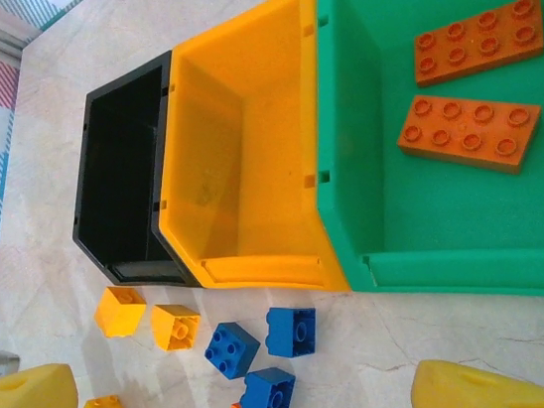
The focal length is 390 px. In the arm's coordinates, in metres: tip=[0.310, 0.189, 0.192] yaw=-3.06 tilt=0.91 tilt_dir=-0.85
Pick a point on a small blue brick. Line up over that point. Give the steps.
Small blue brick: pixel (231, 350)
Going straight down, the gripper lands at: (426, 346)
Gap right in the picture ~ -0.134 m
Gap up in the picture ~ -0.005 m
Picture right, in the arm's axes = (cos(yaw), sin(yaw)) = (cos(-3.06), sin(-3.06)) = (-0.997, -0.082)
Picture up, in the arm's axes = (-sin(yaw), cos(yaw)) = (0.082, -0.997)
Move = gap right * picture right + gap up * picture up = -0.134 * (-0.997, -0.082) + (-0.005) * (0.082, -0.997) = (0.133, 0.016) m
Goal = tip + move = (0.310, 0.189) + (0.133, 0.016) = (0.443, 0.205) m
Length of the move = sqrt(0.133**2 + 0.016**2) = 0.134 m
Lined up to begin with (within 0.02 m)? 0.134 >= 0.02, so no
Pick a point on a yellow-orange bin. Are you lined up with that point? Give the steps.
Yellow-orange bin: pixel (239, 219)
Going straight down, the gripper lands at: (426, 346)
Gap right in the picture ~ -0.132 m
Gap up in the picture ~ 0.100 m
Picture right, in the arm's axes = (cos(yaw), sin(yaw)) = (cos(-3.06), sin(-3.06)) = (-0.997, -0.082)
Picture up, in the arm's axes = (-sin(yaw), cos(yaw)) = (0.082, -0.997)
Move = gap right * picture right + gap up * picture up = -0.132 * (-0.997, -0.082) + 0.100 * (0.082, -0.997) = (0.140, -0.089) m
Goal = tip + move = (0.310, 0.189) + (0.140, -0.089) = (0.450, 0.100) m
Length of the move = sqrt(0.140**2 + (-0.089)**2) = 0.166 m
Lined up (within 0.02 m)? 0.166 >= 0.02, so no
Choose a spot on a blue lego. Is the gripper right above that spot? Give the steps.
Blue lego: pixel (291, 339)
Going straight down, the gripper lands at: (426, 346)
Gap right in the picture ~ -0.074 m
Gap up in the picture ~ 0.005 m
Picture right, in the arm's axes = (cos(yaw), sin(yaw)) = (cos(-3.06), sin(-3.06)) = (-0.997, -0.082)
Picture up, in the arm's axes = (-sin(yaw), cos(yaw)) = (0.082, -0.997)
Move = gap right * picture right + gap up * picture up = -0.074 * (-0.997, -0.082) + 0.005 * (0.082, -0.997) = (0.074, 0.001) m
Goal = tip + move = (0.310, 0.189) + (0.074, 0.001) = (0.384, 0.190) m
Length of the move = sqrt(0.074**2 + 0.001**2) = 0.074 m
Lined up (within 0.02 m)? 0.074 >= 0.02, so no
